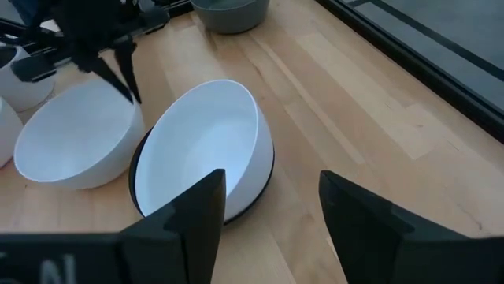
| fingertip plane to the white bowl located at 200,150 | 19 centimeters. |
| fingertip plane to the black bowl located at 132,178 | 15 centimeters. |
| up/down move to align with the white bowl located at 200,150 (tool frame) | 6 centimeters down. |
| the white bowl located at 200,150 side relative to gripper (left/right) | Left. |
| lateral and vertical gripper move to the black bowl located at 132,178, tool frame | 14 centimeters left; 8 centimeters down. |
